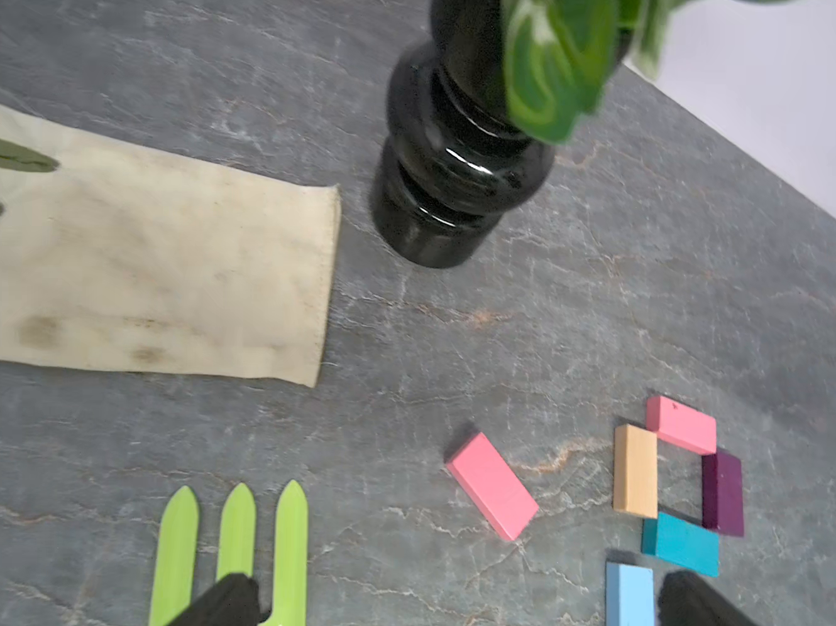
The separation between the fingertips and the placed light blue brick at (630, 579) measures 24.5 cm.
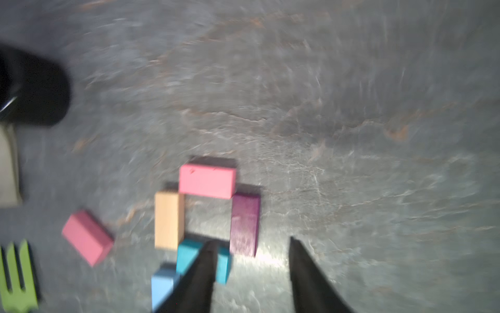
The separation between the fingertips and the pink block at (86, 235) measures 24.2 cm.
